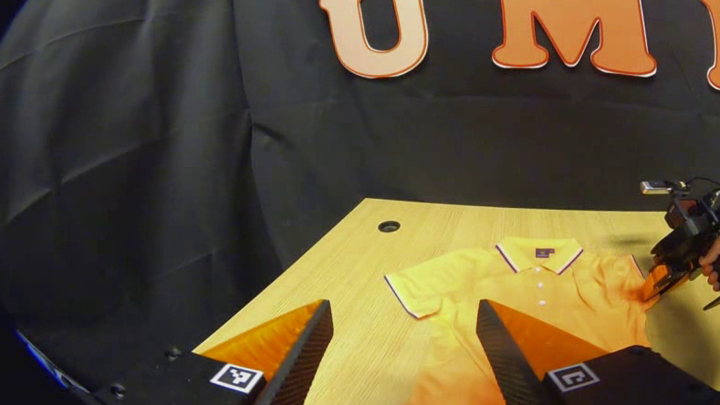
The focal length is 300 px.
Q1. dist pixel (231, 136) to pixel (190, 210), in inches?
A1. They're about 11.7in apart.

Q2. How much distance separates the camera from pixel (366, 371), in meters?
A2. Estimated at 0.359m.

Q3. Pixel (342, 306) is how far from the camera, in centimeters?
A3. Roughly 49.8cm from the viewpoint.

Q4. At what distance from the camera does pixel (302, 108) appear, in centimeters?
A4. 81.6cm or so.

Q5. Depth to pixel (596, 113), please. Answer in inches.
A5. 17.2in or so.

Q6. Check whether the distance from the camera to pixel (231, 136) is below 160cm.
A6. Yes.

